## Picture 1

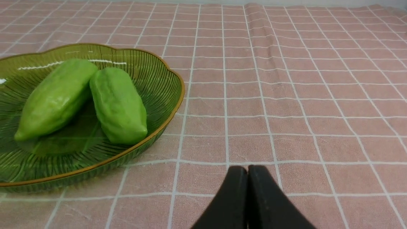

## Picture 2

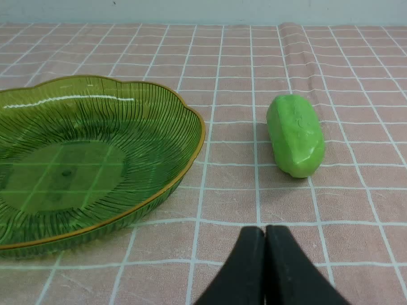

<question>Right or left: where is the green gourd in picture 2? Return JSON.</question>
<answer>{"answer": "right"}</answer>
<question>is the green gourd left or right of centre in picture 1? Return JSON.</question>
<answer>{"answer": "left"}</answer>
